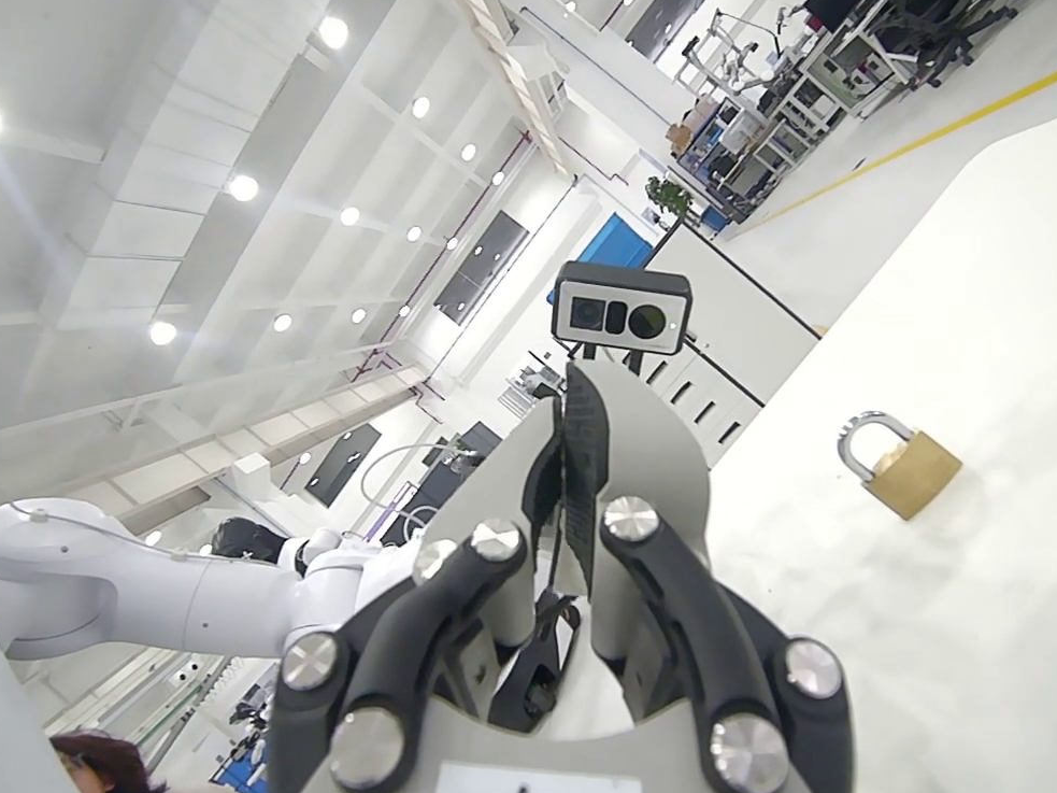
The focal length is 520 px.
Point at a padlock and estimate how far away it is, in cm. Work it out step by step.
Location: (905, 478)
Edges: (867, 491), (914, 432)
Apparent span = √((914 − 867)² + (491 − 432)²) = 75 px
True span ≈ 4.2 cm
Distance = focal length × true span ÷ apparent span = 520 × 4.2 ÷ 75 = 29.1 cm
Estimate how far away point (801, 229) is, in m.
4.417
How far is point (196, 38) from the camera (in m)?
2.907
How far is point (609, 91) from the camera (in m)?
5.804
